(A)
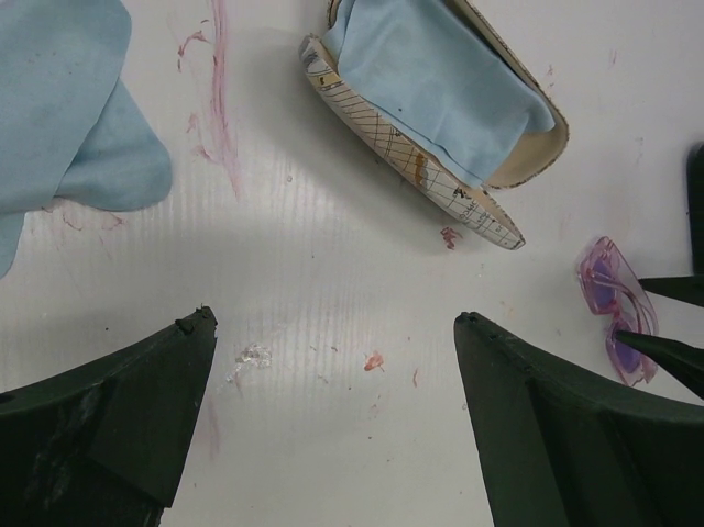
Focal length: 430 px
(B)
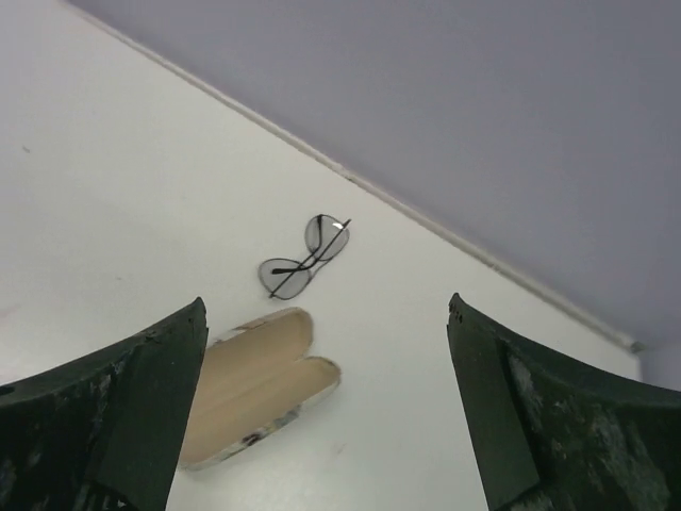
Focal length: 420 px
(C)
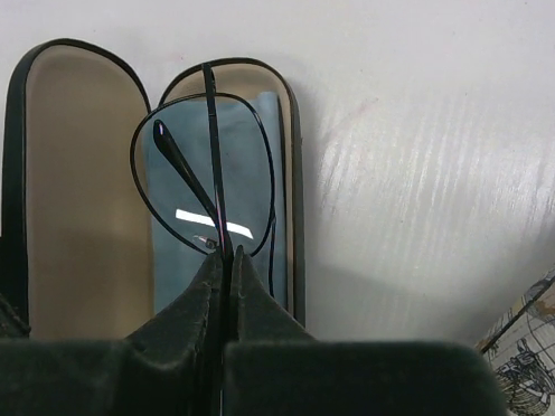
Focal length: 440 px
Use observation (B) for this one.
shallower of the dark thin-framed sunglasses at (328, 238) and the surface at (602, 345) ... The dark thin-framed sunglasses at (328, 238).
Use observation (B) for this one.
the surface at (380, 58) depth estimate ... 0.454 m.
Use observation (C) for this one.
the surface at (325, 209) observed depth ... 0.175 m.
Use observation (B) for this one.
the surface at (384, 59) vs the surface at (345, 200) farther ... The surface at (345, 200).
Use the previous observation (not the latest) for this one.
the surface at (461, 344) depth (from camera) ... 0.132 m.
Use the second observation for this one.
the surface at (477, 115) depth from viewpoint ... 0.464 m.
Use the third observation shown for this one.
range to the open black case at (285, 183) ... 0.162 m.
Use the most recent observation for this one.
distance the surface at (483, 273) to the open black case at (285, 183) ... 0.077 m.
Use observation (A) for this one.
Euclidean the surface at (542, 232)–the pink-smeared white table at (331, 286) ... 0.179 m.
